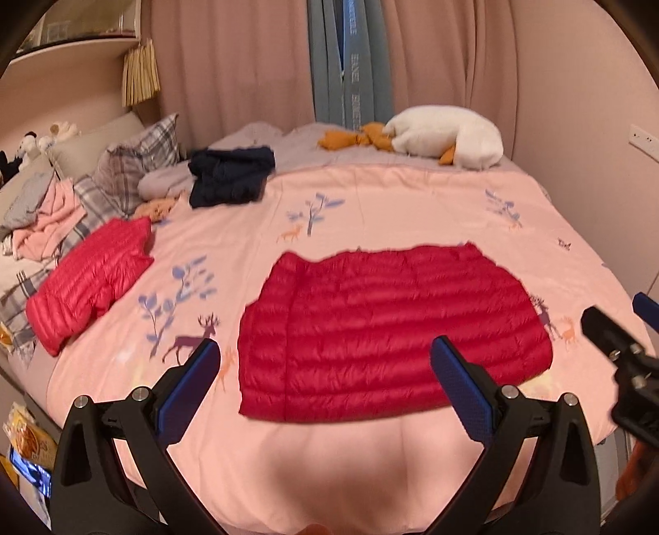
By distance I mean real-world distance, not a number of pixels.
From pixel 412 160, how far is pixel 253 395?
0.873m

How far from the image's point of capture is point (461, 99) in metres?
1.099

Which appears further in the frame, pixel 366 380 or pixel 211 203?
pixel 211 203

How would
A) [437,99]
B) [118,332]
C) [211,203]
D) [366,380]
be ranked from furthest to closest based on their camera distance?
[437,99], [211,203], [118,332], [366,380]

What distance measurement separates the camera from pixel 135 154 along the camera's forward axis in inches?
31.49

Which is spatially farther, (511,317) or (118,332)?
(118,332)

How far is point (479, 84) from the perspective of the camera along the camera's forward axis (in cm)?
100.3

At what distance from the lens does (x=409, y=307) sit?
0.961 feet

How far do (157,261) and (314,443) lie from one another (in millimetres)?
581

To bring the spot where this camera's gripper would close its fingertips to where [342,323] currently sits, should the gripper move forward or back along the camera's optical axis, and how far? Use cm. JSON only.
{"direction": "forward", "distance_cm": 16.2}

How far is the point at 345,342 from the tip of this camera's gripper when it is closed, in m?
0.155

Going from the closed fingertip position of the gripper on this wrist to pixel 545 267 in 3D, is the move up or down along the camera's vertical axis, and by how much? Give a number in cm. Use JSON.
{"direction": "up", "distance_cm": 3.5}

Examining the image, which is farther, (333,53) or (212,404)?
(333,53)

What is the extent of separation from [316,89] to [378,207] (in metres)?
0.992

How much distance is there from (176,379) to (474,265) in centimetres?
41.6

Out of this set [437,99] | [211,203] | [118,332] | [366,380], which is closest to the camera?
[366,380]

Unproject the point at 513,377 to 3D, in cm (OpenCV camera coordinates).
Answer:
(23.9, 14.2, 23.8)

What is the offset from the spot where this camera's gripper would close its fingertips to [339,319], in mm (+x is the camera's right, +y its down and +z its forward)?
(15, 26, 166)

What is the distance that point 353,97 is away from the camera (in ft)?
4.013

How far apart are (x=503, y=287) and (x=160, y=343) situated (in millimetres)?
577

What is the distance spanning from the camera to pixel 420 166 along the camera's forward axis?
784 millimetres

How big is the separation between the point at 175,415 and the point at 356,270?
1.025 feet

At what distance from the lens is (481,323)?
10.86 inches

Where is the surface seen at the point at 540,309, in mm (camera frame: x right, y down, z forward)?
(406, 79, 351)

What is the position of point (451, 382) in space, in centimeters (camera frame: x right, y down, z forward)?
(5.1, 4.7, 8.7)

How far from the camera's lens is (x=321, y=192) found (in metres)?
0.781

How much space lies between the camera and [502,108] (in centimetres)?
106.9
